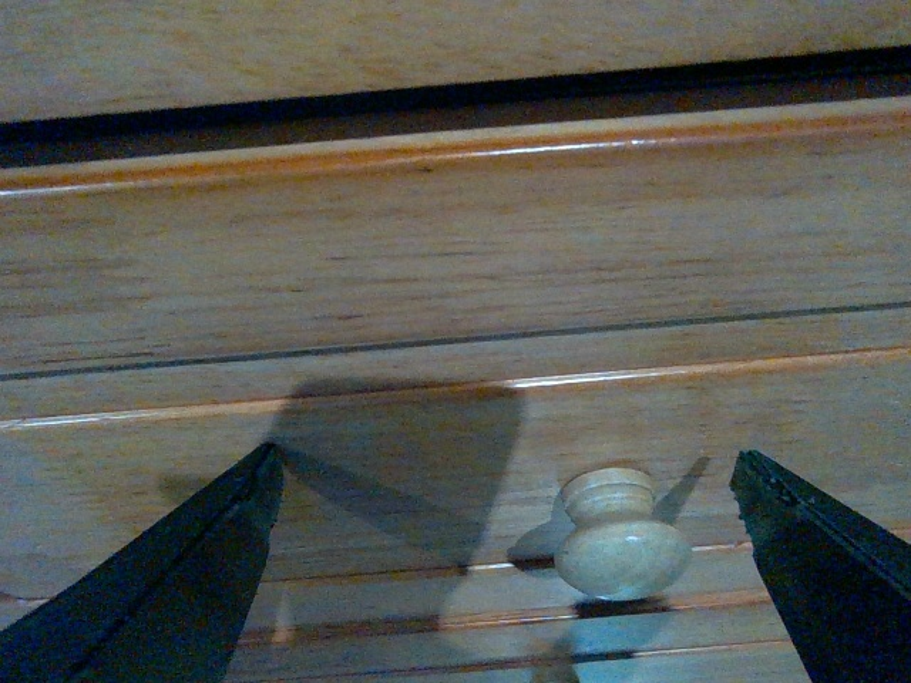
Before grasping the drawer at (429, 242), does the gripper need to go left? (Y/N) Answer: Y
